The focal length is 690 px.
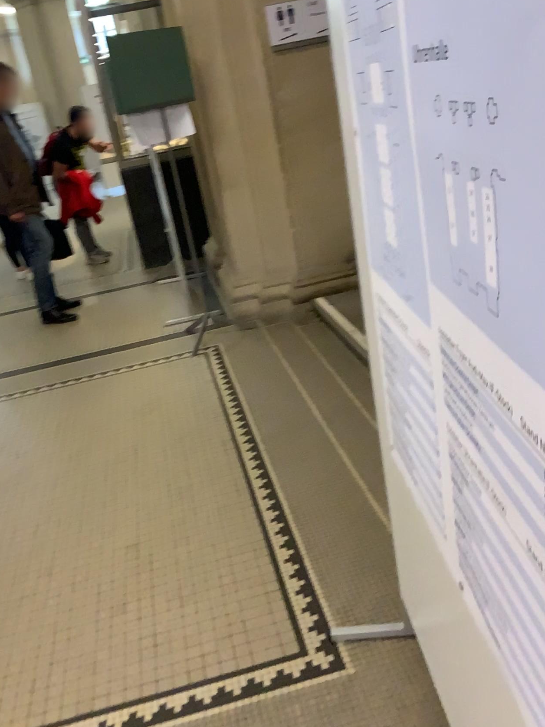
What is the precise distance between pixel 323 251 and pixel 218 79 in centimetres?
121

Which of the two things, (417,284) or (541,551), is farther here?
(417,284)

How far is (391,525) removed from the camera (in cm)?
171

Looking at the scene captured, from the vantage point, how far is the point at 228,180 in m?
4.43

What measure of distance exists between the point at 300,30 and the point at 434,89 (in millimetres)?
3526

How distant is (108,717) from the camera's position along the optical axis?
181cm

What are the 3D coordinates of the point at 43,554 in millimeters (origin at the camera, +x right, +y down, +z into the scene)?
(-843, 704, 2540)

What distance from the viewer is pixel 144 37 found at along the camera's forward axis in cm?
388

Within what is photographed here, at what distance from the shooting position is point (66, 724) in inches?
71.1

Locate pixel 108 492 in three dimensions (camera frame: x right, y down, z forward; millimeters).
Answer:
(-684, 539, 2881)

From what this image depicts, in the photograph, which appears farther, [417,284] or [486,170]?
[417,284]

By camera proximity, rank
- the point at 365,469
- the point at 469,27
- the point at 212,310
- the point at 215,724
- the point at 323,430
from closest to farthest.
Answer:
the point at 469,27
the point at 215,724
the point at 365,469
the point at 323,430
the point at 212,310

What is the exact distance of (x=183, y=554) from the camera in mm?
2401

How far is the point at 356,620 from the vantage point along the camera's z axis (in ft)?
6.46

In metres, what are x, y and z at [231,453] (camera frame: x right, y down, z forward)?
(-0.18, 0.39, 3.01)

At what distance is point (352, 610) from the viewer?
200 centimetres

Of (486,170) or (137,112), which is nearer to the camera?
(486,170)

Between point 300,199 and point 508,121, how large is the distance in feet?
12.4

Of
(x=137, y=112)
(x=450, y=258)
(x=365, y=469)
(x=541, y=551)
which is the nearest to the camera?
(x=541, y=551)

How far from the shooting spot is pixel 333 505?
2.52 metres

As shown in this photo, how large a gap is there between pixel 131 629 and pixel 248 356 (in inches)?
84.8

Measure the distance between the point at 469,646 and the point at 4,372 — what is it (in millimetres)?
4001

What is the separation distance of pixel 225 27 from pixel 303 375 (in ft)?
6.79
